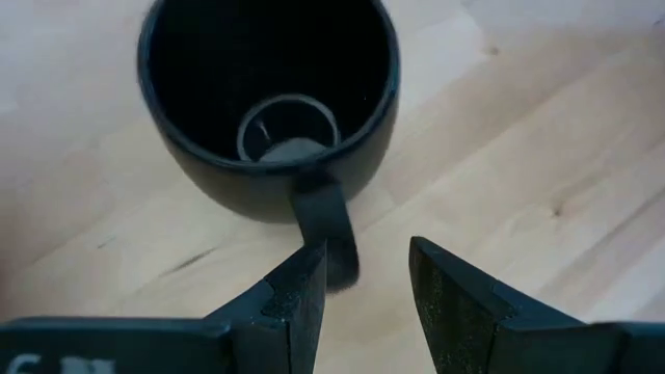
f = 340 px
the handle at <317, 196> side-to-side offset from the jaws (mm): left: 16
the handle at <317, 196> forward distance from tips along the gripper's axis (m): 0.01
